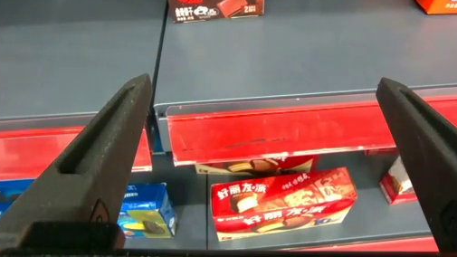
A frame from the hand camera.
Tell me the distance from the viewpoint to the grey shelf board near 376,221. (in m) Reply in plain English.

Along the camera's viewing axis, the grey shelf board near 376,221 is 0.570 meters out.

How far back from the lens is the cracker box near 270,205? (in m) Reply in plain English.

The estimated depth of the cracker box near 270,205 from the camera is 0.480 meters.

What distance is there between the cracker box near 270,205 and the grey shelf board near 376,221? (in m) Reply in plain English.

The distance separating the cracker box near 270,205 and the grey shelf board near 376,221 is roughly 0.240 meters.

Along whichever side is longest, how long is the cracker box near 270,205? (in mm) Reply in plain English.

Measured end to end, the cracker box near 270,205 is approximately 236 millimeters.

